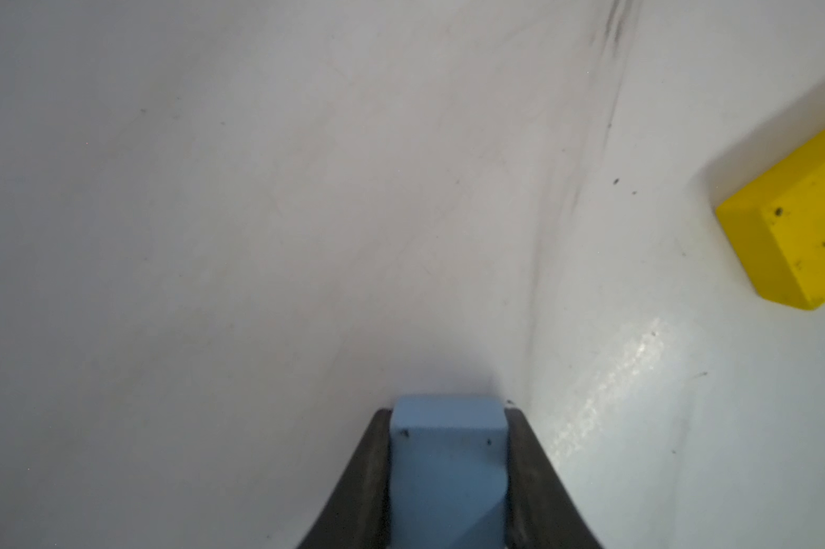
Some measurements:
Q1. In 3D, how far are the fingertips from the light blue block near (447, 465), in cm? Leave out the unit.
A1. 1.3

